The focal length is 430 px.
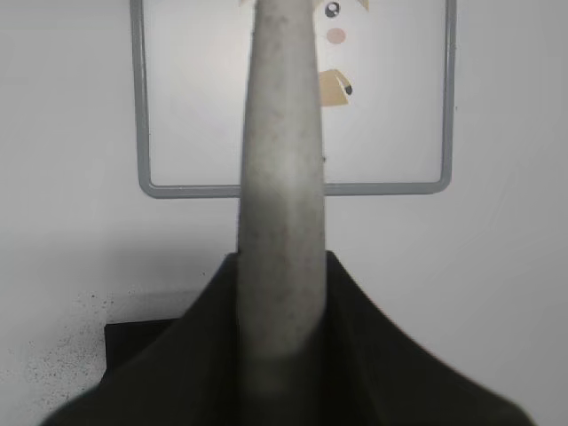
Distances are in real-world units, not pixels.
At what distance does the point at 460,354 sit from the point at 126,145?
29.5 centimetres

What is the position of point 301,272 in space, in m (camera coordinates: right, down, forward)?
(0.003, 0.014, 0.082)

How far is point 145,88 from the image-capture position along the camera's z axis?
0.291 meters

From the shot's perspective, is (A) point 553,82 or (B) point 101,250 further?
(A) point 553,82

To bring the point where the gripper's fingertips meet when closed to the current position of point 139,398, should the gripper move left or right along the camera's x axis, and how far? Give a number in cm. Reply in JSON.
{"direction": "left", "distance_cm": 1.9}

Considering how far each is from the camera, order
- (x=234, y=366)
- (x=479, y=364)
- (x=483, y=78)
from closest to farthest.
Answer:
(x=234, y=366) → (x=483, y=78) → (x=479, y=364)

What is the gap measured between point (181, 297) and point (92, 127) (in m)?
0.132

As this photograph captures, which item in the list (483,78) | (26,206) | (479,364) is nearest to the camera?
(26,206)

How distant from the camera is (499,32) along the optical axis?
1.041ft

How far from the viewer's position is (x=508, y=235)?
13.27 inches

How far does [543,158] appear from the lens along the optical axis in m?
0.333

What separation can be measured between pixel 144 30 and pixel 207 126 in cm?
7.3

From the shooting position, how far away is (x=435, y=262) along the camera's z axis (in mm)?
332

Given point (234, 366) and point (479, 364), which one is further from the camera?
point (479, 364)

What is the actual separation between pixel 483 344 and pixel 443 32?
0.784 ft

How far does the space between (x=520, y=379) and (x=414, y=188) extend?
18.2 centimetres

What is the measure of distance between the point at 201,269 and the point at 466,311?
20.5 centimetres

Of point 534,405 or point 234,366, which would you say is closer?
point 234,366

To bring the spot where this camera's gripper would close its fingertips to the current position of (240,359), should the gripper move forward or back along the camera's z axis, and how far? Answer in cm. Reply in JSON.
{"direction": "back", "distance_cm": 3.5}

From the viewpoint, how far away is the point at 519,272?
1.120ft

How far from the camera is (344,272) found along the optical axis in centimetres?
10.4

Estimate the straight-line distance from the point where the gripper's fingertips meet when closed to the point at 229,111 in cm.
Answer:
19.9

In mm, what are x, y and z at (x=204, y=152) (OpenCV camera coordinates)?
(-56, -31, 299)

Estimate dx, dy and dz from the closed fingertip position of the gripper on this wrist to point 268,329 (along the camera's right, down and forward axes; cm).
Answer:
(-0.2, -0.1, -4.0)

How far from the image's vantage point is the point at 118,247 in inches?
11.90

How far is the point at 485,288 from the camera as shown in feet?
1.114

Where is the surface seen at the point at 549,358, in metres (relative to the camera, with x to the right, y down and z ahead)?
(0.212, 0.131, 0.353)
